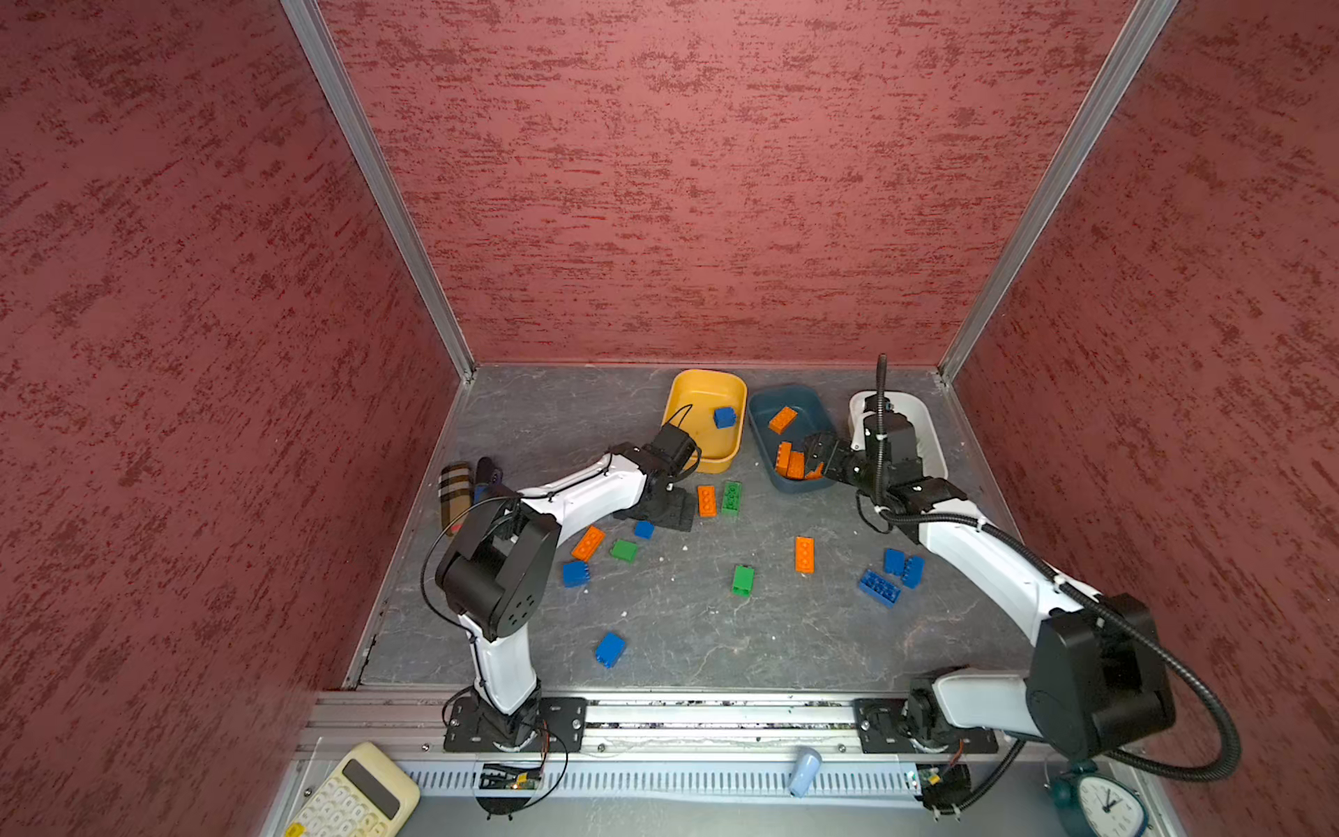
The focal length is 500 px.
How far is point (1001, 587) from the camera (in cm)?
50.6
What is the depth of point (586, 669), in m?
0.81
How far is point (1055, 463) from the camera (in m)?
0.93
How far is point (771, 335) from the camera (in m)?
1.19
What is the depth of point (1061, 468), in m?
0.91
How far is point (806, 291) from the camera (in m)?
1.09
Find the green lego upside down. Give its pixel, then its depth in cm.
(733, 490), 100.3 cm
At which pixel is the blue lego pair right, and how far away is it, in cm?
(910, 569), 89.7 cm
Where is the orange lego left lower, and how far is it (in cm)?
(589, 543), 93.9 cm
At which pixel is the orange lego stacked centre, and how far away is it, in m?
(784, 448), 1.048 m
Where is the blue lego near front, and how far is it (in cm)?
(610, 646), 83.3 cm
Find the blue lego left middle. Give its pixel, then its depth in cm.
(575, 573), 88.9 cm
